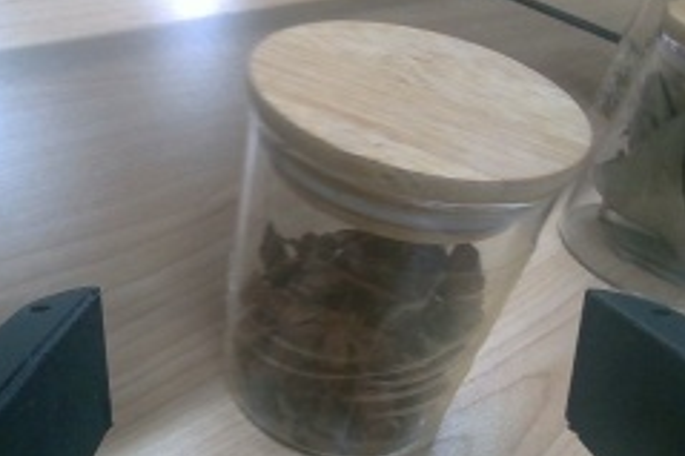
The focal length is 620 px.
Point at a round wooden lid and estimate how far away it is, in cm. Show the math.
Pixel: (422, 119)
Endpoints: (251, 80), (581, 154)
Size in pixels = √((581 − 251)² + (154 − 80)²) = 338 px
Physical size ≈ 6.2 cm
Distance from the camera = focal length × physical size ÷ size in pixels = 620 × 6.2 ÷ 338 = 11.4 cm
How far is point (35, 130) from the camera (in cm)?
24.9
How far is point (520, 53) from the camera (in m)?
0.388
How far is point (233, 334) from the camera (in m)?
0.157
